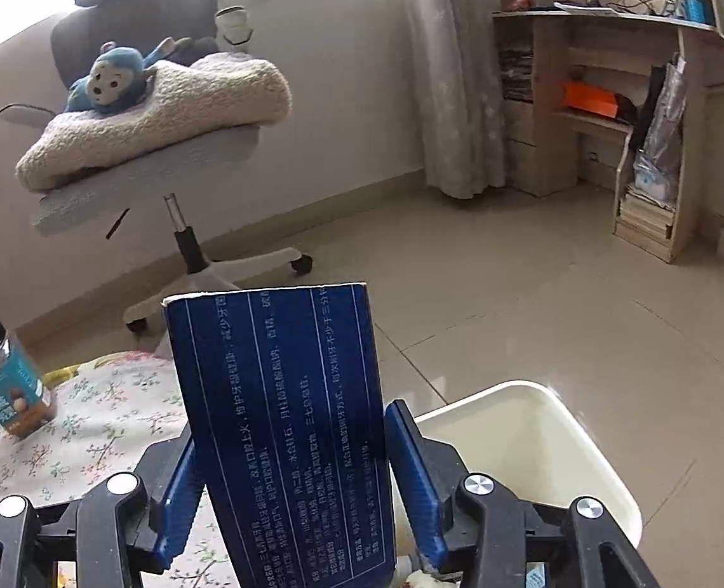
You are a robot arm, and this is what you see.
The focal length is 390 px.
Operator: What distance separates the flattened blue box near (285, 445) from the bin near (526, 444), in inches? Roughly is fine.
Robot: 15 in
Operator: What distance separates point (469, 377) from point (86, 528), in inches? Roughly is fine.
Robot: 29 in
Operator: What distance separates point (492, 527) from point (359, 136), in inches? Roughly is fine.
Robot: 57 in
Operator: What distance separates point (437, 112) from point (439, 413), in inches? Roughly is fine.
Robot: 44 in
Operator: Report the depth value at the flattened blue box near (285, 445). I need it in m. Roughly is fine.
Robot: 0.10 m
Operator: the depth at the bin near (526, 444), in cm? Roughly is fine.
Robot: 38 cm
